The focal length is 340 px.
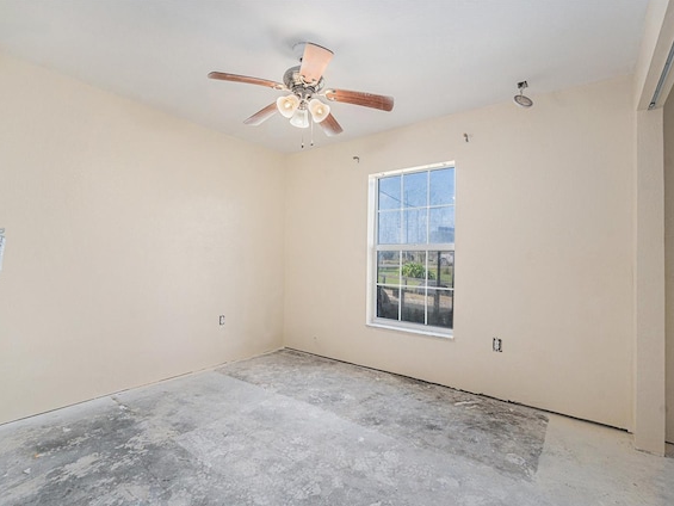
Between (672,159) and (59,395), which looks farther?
(59,395)

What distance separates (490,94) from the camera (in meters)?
2.94

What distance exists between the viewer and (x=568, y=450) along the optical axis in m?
2.23

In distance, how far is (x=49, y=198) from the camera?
2743mm

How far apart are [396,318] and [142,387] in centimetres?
272

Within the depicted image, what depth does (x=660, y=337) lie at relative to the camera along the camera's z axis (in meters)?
2.16

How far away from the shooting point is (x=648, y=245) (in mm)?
2230

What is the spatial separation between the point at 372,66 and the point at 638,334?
2.65 meters

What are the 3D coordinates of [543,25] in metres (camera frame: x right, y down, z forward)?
(1.28, -1.40, 2.06)

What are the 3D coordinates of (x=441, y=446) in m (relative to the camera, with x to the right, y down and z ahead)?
(0.71, 1.31, 2.26)

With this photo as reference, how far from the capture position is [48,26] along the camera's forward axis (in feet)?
7.22

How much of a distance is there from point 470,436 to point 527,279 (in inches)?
55.4

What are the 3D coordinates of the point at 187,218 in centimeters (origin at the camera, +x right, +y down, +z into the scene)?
(-163, -37, 370)

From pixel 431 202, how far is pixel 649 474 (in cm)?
265

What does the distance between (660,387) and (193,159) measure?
4442 mm

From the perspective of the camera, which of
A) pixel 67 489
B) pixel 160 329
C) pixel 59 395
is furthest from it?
pixel 160 329

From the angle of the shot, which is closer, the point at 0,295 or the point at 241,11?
the point at 241,11

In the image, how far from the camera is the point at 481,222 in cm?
320

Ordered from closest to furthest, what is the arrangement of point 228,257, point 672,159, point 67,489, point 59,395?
point 67,489 < point 672,159 < point 59,395 < point 228,257

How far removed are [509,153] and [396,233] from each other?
143cm

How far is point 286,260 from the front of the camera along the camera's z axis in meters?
4.80

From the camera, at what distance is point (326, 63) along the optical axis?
2046mm

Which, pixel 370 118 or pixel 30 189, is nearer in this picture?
pixel 30 189
